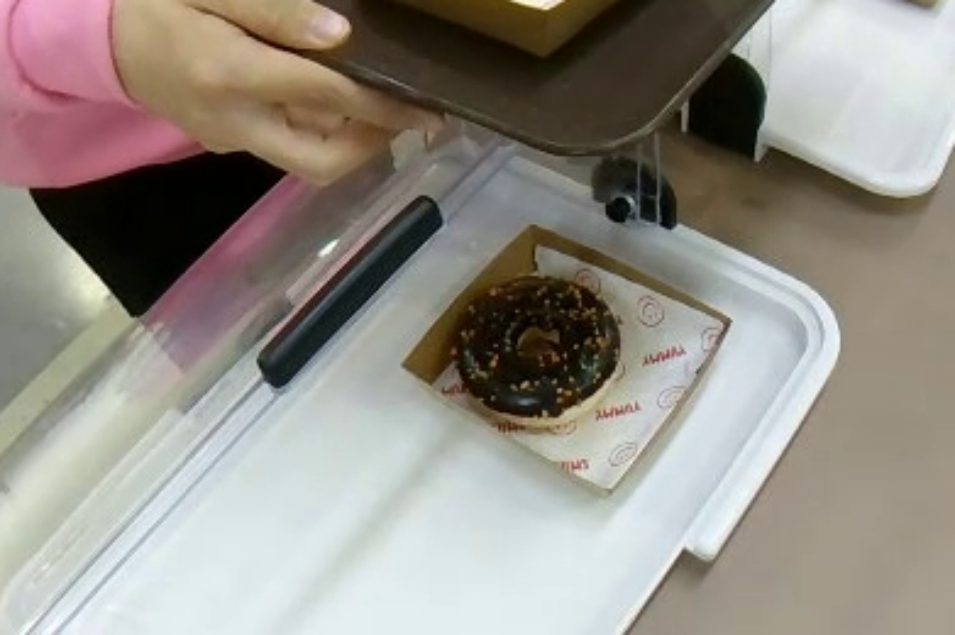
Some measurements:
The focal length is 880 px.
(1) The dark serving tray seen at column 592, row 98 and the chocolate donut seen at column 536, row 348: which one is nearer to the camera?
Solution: Going with the dark serving tray.
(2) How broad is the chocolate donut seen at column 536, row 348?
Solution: I'd estimate 91 mm.
